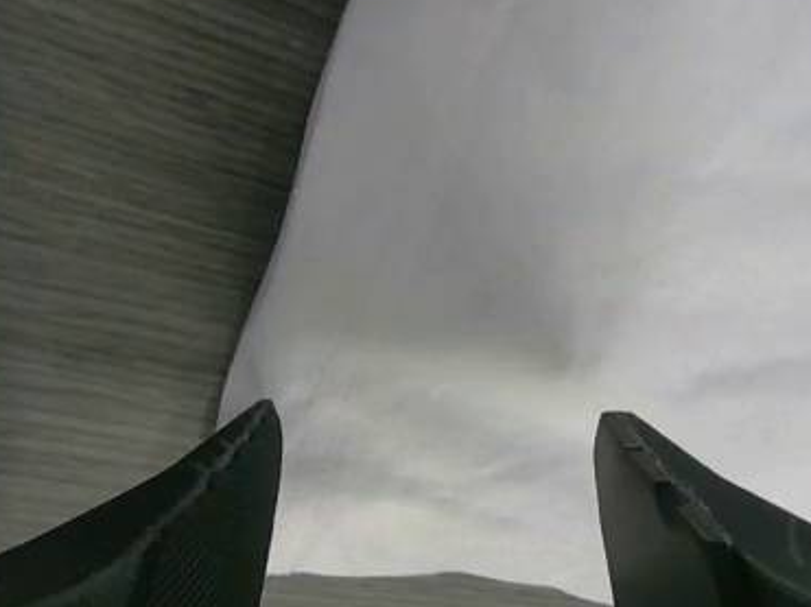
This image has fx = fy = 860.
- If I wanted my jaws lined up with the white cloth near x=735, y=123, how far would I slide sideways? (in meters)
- 0.051 meters to the right
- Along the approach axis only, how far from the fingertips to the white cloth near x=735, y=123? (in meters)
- approximately 0.038 meters
